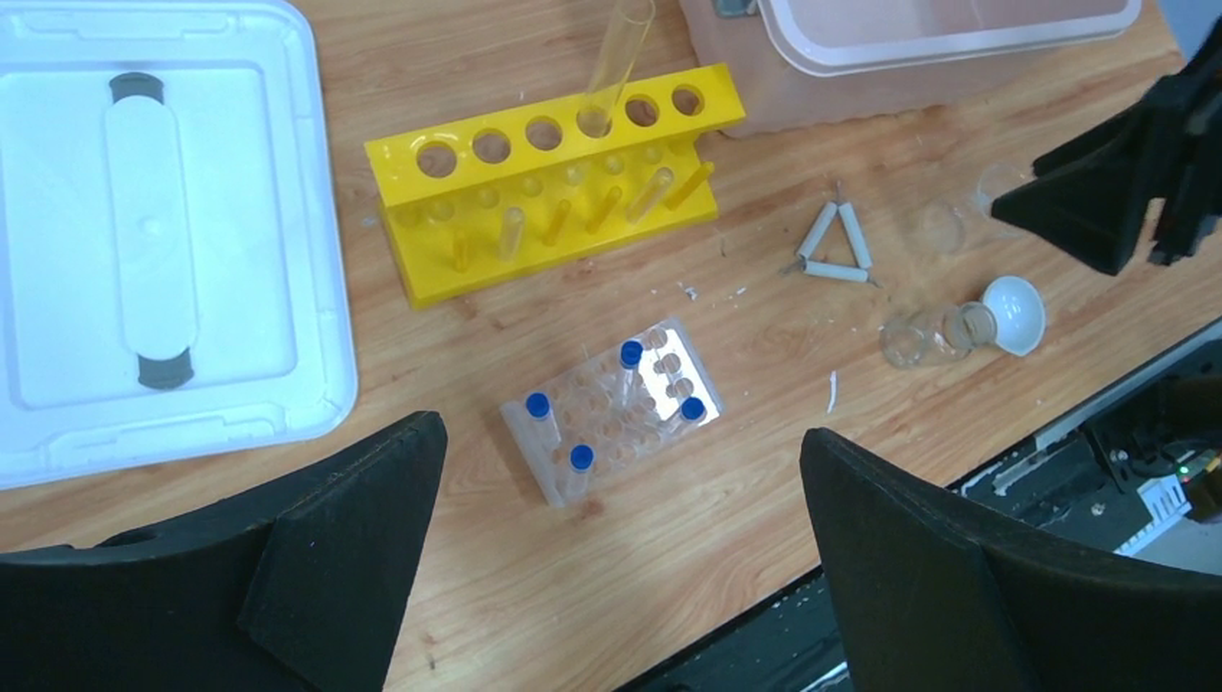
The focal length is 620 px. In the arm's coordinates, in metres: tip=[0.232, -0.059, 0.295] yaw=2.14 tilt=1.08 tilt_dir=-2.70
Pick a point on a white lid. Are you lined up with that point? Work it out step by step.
White lid: pixel (172, 267)
Where the gripper would land if it went straight down: (531, 454)
Error right in the picture: about -0.226 m
Error up in the picture: about 0.110 m
Picture right, in the arm's axes = (cos(yaw), sin(yaw)) = (cos(2.14), sin(2.14)) = (-0.539, 0.842)
Picture up, in the arm's axes = (-sin(yaw), cos(yaw)) = (-0.842, -0.539)
Move = error right * picture right + error up * picture up = -0.226 * (-0.539, 0.842) + 0.110 * (-0.842, -0.539) = (0.029, -0.250) m
Target = tip + move = (0.232, -0.059) + (0.029, -0.250) = (0.261, -0.309) m
Length of the move = sqrt(0.029^2 + (-0.250)^2) = 0.252 m
Lined up (within 0.02 m)? 0.252 >= 0.02, so no
